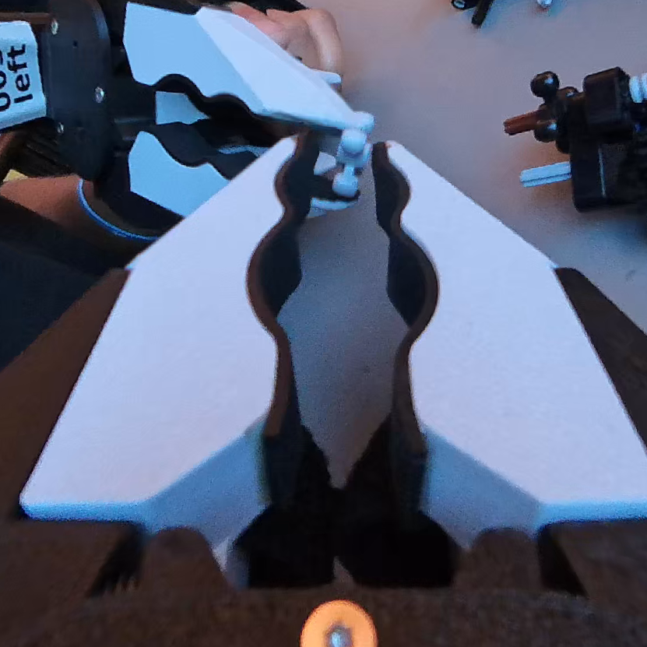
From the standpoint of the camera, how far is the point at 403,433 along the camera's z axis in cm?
7.5

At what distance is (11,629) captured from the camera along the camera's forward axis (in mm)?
61

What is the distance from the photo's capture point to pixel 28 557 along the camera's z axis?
6.6cm

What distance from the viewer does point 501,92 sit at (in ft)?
0.68

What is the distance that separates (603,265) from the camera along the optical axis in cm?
15.5

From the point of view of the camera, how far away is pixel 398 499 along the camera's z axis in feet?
0.59

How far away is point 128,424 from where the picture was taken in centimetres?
7.6

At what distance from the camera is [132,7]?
0.19 metres

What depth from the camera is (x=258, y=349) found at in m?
0.08
